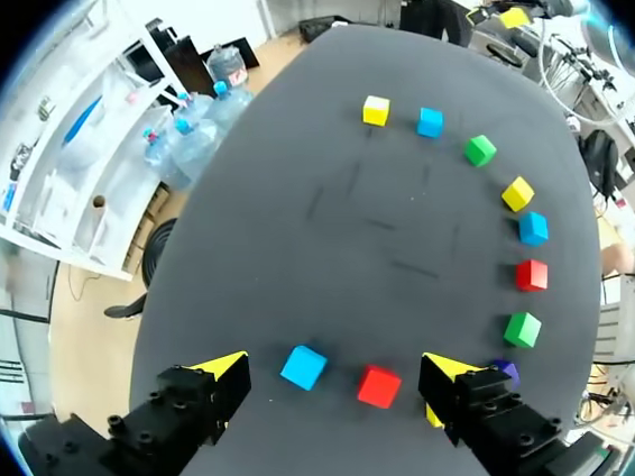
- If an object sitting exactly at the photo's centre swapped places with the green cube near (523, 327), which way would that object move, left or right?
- Right
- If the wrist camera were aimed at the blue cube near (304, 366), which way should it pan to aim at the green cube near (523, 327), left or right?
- Right
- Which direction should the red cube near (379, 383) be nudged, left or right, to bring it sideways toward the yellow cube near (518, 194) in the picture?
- Right
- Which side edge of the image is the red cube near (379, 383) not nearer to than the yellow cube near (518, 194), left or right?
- Right
